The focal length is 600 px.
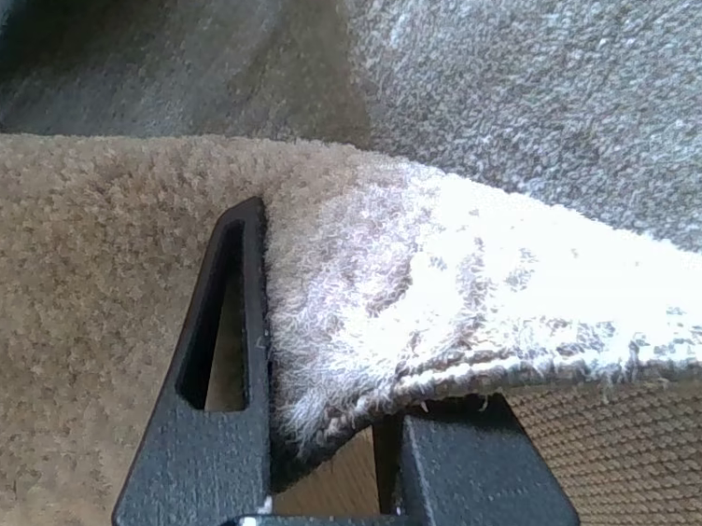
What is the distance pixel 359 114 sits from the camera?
0.996 ft

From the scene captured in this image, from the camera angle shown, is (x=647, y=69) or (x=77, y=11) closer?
(x=647, y=69)

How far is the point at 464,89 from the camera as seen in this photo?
10.37 inches

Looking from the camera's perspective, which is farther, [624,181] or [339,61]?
[339,61]

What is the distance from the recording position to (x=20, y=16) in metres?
0.558

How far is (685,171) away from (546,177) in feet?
0.153

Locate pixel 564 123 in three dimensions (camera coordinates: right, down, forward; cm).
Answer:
(8.0, -5.3, 23.9)

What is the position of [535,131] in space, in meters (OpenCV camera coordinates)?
(0.071, -0.052, 0.247)

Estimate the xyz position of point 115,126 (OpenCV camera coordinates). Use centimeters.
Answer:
(-19.3, -11.2, 46.9)

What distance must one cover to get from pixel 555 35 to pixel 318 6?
12.7cm

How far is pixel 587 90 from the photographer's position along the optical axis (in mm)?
232

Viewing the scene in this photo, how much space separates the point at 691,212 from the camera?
0.219 metres

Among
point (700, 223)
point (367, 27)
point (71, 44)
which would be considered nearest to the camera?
point (700, 223)

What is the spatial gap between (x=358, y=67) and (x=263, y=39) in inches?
2.95

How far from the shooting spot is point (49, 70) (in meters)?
0.534

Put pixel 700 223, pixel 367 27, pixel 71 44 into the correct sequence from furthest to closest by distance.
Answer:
pixel 71 44, pixel 367 27, pixel 700 223

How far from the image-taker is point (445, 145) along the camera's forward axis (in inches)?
10.78

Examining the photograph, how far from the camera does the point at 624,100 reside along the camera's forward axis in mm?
225

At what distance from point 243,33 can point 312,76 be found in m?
0.064

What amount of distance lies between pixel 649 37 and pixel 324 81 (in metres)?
0.152

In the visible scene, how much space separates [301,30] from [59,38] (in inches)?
12.39

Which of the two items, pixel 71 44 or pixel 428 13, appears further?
pixel 71 44

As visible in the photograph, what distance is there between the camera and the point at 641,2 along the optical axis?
0.217 metres
